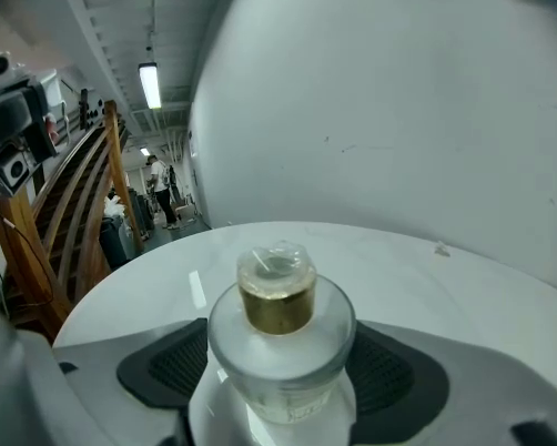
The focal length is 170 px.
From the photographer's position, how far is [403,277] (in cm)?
19.0

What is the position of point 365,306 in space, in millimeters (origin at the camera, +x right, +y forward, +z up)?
(97, 158, -90)

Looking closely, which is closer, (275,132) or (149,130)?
(275,132)

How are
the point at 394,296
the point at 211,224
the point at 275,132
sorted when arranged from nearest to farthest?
1. the point at 394,296
2. the point at 275,132
3. the point at 211,224

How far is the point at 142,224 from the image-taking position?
276.8 cm

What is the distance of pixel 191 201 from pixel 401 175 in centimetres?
481.1

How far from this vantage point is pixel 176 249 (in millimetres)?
333

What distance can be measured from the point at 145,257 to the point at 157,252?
2.9 cm

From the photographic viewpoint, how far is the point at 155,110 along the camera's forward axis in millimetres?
2429

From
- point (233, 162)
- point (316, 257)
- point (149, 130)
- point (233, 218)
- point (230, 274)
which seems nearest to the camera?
point (230, 274)

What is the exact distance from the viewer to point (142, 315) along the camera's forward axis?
0.15m

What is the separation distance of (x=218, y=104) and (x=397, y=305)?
169.0 cm

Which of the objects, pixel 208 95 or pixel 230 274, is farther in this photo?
pixel 208 95

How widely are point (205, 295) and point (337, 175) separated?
1.470 feet

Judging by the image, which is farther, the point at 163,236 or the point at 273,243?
the point at 163,236

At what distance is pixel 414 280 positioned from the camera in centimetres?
18.0

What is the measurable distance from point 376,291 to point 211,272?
237 mm

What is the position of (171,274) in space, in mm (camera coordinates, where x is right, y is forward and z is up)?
(-180, 240, -84)

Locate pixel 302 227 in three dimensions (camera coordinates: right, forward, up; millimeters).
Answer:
(59, 406, -12)

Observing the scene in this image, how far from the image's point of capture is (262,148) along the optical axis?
79.5 cm

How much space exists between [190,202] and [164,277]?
4.69m

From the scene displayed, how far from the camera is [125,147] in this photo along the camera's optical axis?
3.38 metres

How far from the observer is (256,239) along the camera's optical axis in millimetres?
360
